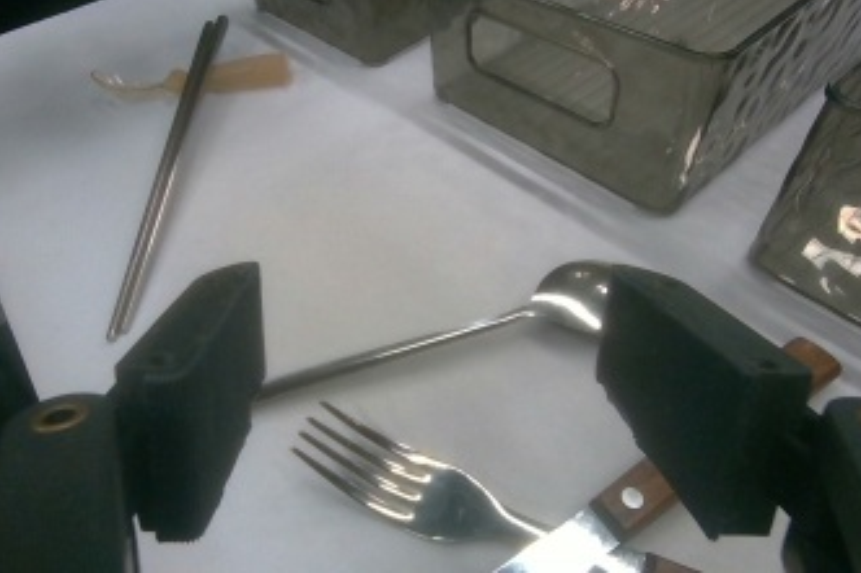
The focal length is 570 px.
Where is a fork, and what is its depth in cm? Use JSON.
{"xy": [403, 483], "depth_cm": 18.1}
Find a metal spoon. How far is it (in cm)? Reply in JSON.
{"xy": [566, 302], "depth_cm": 20.9}
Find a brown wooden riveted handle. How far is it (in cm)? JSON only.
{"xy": [634, 501], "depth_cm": 15.9}
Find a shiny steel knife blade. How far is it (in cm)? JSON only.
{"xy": [582, 548], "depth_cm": 15.6}
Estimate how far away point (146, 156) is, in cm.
32.0
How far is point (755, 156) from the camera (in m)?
0.262
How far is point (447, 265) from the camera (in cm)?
24.1
